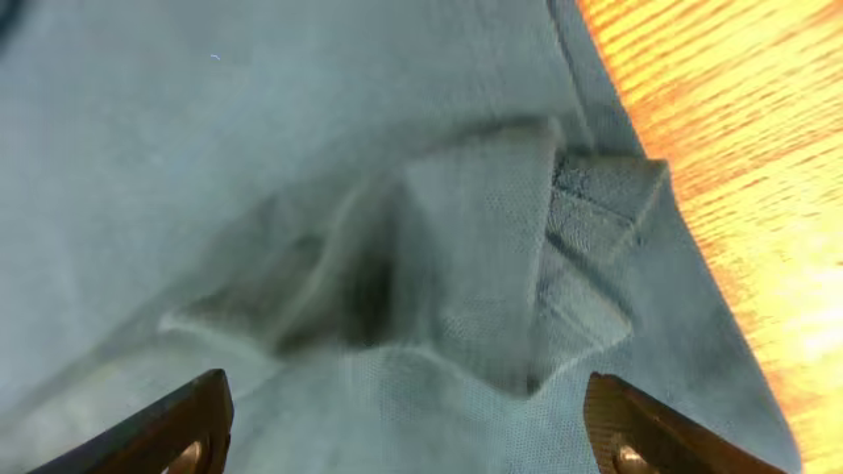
How far away along the pointing direction is the blue garment @ 326,210 from the gripper fingertips?
Answer: 6.0 cm
Looking at the image, how far left or right of the fingertips is the blue garment @ 326,210?
Answer: 3.1 cm left
My hand camera: how far up or down to the blue garment @ 326,210 from my aim?
Answer: 2.0 cm up
